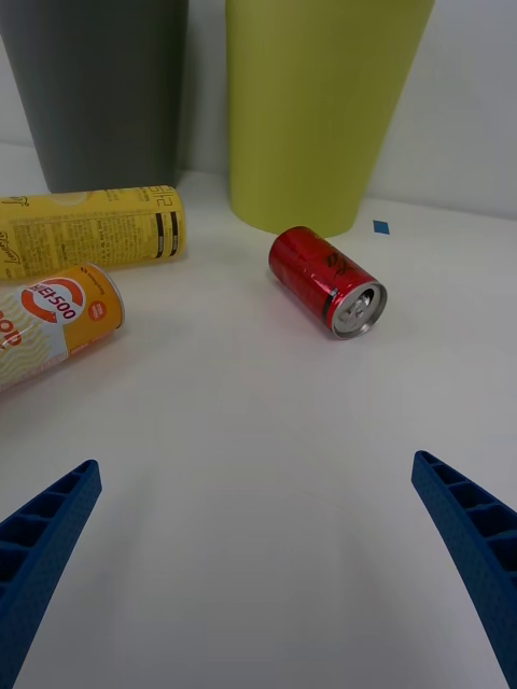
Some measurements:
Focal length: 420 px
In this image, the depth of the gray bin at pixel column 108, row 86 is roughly 16.0 inches.
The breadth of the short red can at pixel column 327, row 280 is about 2.0 inches.
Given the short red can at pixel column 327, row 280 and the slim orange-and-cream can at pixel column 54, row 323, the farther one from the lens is the short red can.
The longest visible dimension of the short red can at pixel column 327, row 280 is 4.4 inches.
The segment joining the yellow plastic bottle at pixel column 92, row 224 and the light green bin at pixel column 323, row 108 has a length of 9.2 inches.
